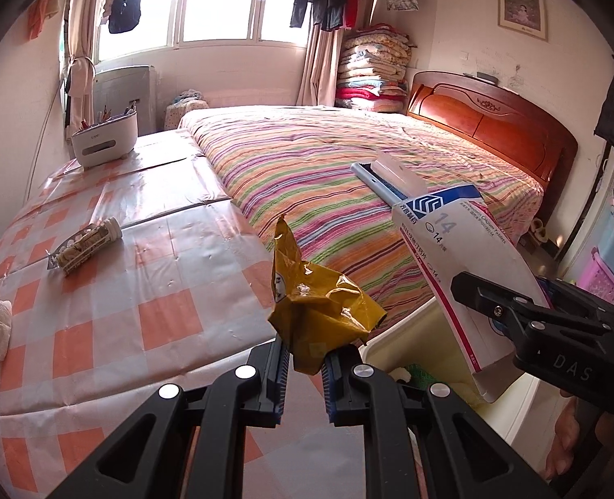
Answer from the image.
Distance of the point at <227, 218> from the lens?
about 12.7in

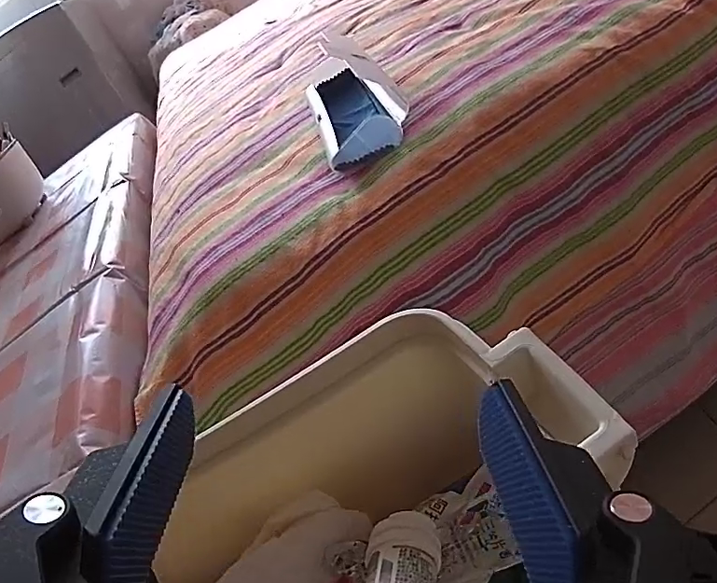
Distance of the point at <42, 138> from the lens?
about 77.2in

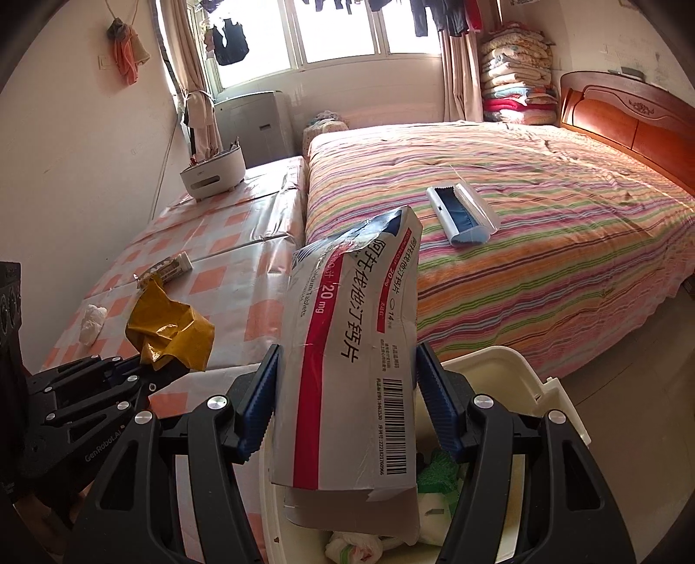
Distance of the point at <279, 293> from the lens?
about 12.3in

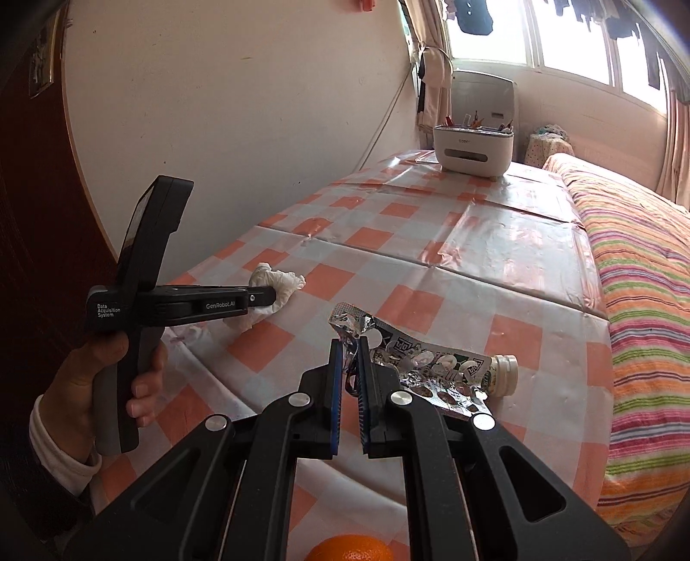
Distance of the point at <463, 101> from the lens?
about 56.9in

